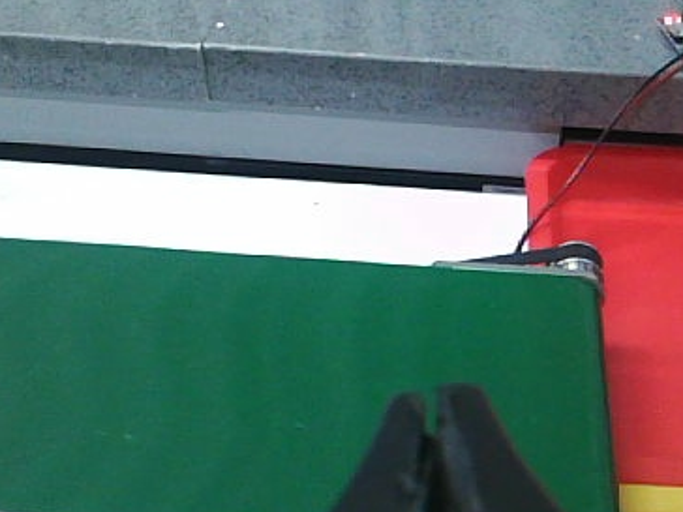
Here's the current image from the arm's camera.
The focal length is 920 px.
So how far away from us is point (8, 443) in this picture in millimetres? A rough figure will do.
Answer: ~360 mm
Kindly provide the distance between point (160, 392) and point (610, 192). Report lengths in millimetres. A rough figure will do.
Answer: ~323 mm
Tell me the distance between the camera and point (614, 45). Report lengths in millimetres. A rough figure will do.
Answer: ~545 mm
Of point (160, 392) and point (316, 201), which sits deeper in the scene?
Answer: point (316, 201)
Find the distance between point (8, 443) and point (436, 162). Report lengths in millimetres. A rough figure will do.
Answer: ~327 mm
How far off is point (389, 222) from point (614, 45) in millimetres? A rough figure will do.
Answer: ~175 mm
Range to point (389, 222) in millimetres? A rough figure will do.
Answer: ~573 mm
